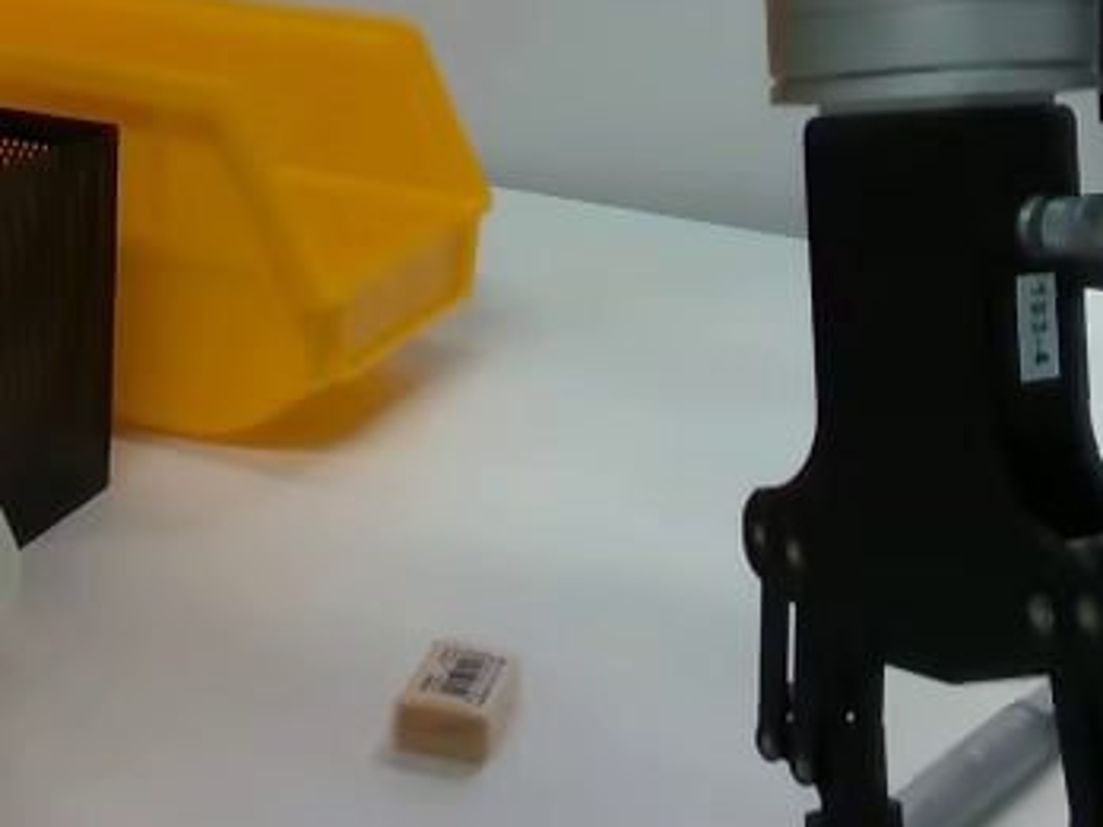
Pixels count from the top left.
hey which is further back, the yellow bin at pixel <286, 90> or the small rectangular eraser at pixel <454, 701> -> yellow bin
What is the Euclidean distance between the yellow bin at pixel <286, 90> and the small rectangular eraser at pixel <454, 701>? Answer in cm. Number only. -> 31
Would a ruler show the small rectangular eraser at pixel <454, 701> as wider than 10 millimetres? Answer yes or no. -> yes
